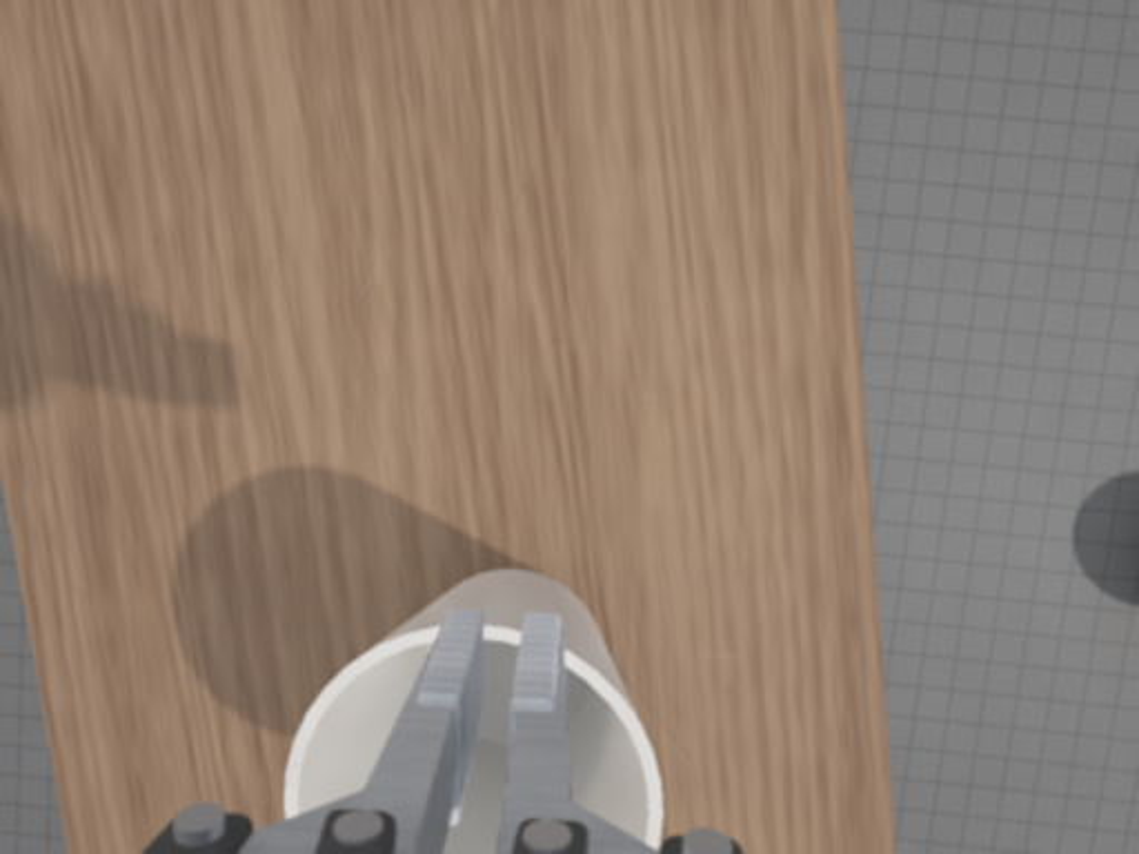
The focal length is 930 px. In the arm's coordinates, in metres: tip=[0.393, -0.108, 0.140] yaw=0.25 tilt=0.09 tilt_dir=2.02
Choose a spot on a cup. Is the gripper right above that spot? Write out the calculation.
Cup: at (374, 703)
Spot straight below the gripper: (552, 489)
Error right in the image ~ -0.044 m
Error up in the image ~ -0.054 m
Image right, in the arm's axes = (cos(yaw), sin(yaw)) = (cos(0.25), sin(0.25)) = (0.969, 0.247)
Image up, in the arm's axes = (-sin(yaw), cos(yaw)) = (-0.247, 0.969)
Move = error right * image right + error up * image up = -0.044 * (0.969, 0.247) + (-0.054) * (-0.247, 0.969) = (-0.029, -0.063) m
Goal = tip + move = (0.393, -0.108) + (-0.029, -0.063) = (0.364, -0.171) m
Length of the move = sqrt((-0.029)**2 + (-0.063)**2) = 0.069 m
Lined up (within 0.02 m)? 0.069 >= 0.02, so no
